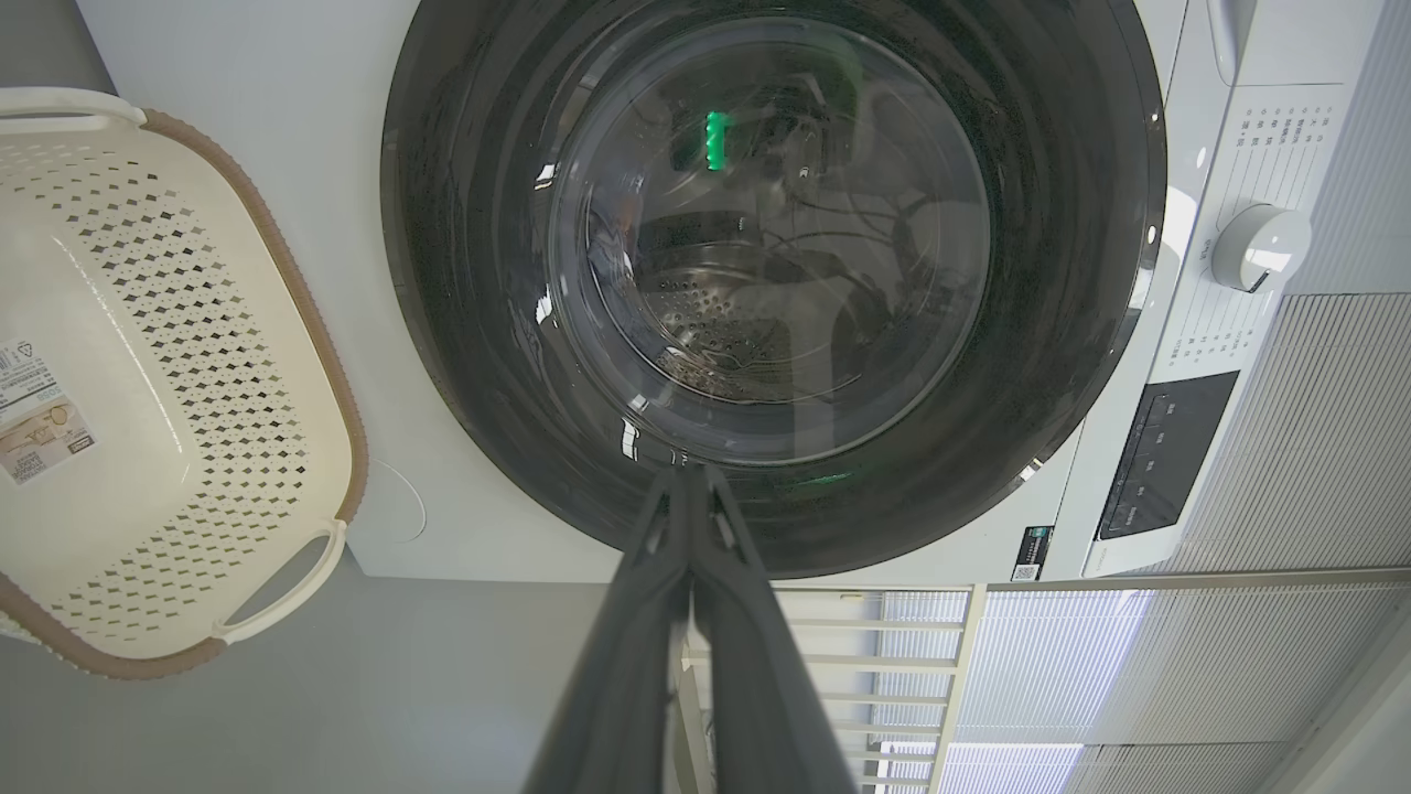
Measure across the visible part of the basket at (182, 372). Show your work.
Actual size ≈ 30.0 cm
Opposite edges: (182, 124), (182, 669)
Size in the image = 669 - 124 = 545 px
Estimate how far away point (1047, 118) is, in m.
0.275
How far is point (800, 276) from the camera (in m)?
0.374
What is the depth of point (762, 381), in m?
0.410
